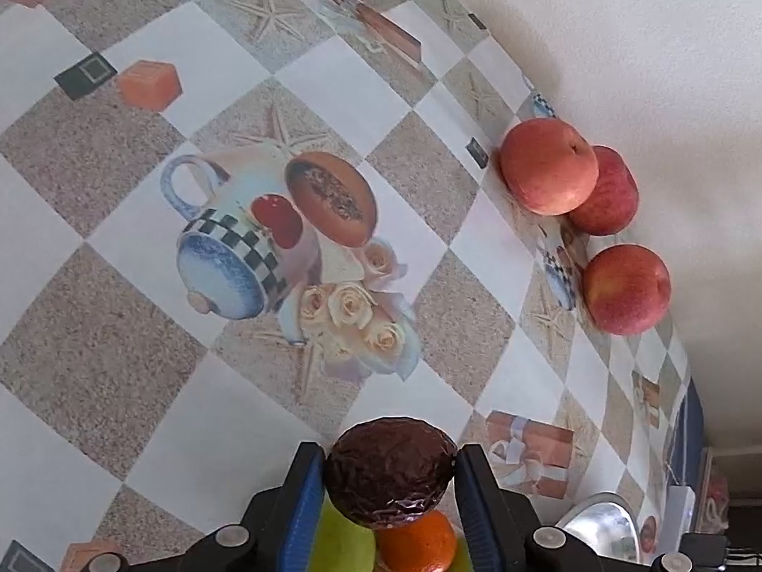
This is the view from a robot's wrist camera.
Query: Quick check: width of the dark wrinkled fruit at pixel [390, 471]?
Result: about 1.3 inches
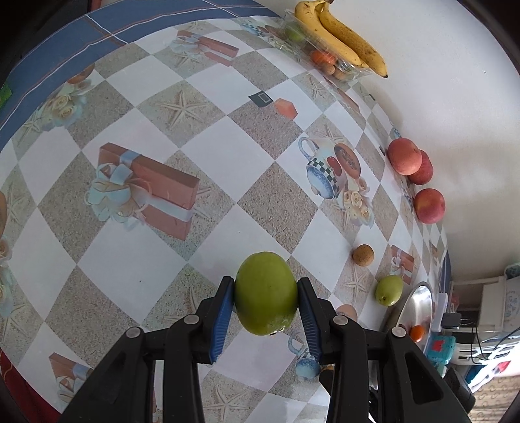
Query: Quick check: width of the green fruit at pixel [266, 292]?
Result: about 1.4 inches
